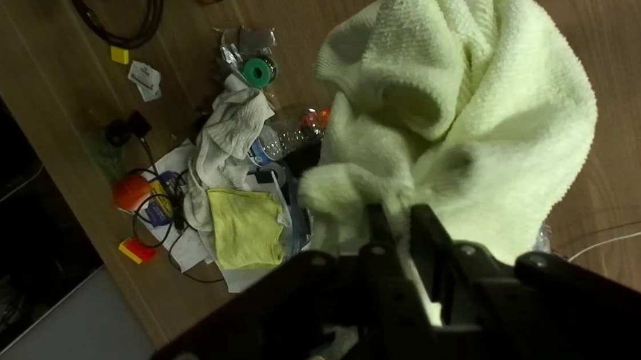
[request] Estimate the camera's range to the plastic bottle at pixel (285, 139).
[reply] 74.0 centimeters
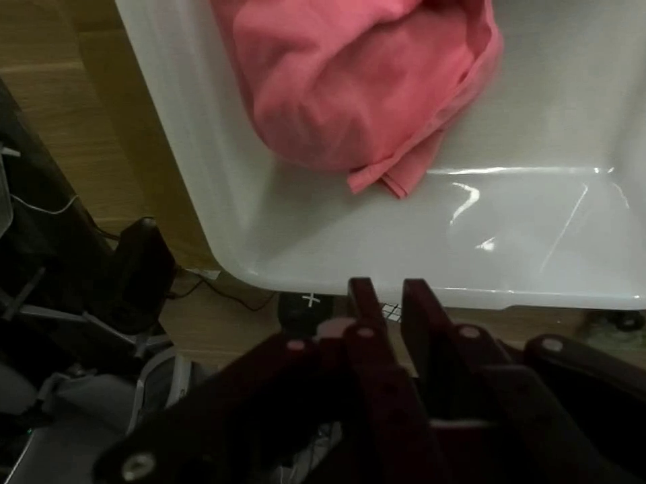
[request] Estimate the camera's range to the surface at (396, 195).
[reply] 33.3 centimeters
